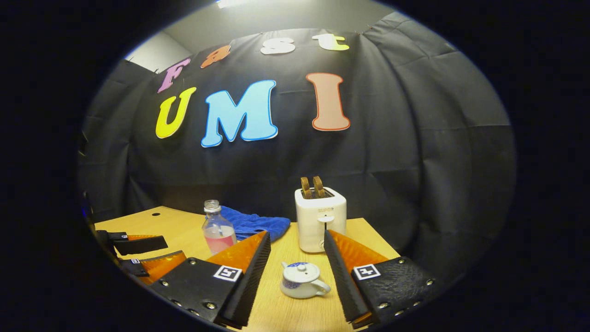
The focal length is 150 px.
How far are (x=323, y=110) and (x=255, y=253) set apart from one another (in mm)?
574

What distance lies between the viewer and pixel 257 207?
22.02 inches

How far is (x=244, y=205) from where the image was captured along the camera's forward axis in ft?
1.839

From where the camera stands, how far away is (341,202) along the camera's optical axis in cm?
32.3

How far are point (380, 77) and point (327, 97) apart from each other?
0.324 meters

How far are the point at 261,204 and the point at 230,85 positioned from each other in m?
0.631

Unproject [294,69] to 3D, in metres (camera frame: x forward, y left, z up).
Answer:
(0.534, 0.004, 0.525)

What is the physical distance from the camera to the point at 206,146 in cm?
54.0

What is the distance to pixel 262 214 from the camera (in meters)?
0.562

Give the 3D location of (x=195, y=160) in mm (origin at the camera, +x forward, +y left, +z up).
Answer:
(545, 439, 50)

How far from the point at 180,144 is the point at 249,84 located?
449mm

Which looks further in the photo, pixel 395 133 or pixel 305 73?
pixel 305 73

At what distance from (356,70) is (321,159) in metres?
0.561

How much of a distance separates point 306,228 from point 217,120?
57.4 cm

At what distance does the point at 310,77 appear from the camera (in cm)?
52.6

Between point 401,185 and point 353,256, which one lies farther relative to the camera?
point 401,185

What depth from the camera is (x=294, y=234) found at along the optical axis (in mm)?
450

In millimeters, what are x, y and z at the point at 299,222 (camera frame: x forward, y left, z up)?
(328, -11, -138)

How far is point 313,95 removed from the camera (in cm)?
53.0

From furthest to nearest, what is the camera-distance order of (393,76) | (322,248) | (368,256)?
(393,76) > (322,248) > (368,256)

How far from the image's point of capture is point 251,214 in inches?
21.67

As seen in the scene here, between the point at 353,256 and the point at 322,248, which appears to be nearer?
the point at 353,256

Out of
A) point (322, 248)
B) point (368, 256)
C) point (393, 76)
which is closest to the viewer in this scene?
point (368, 256)
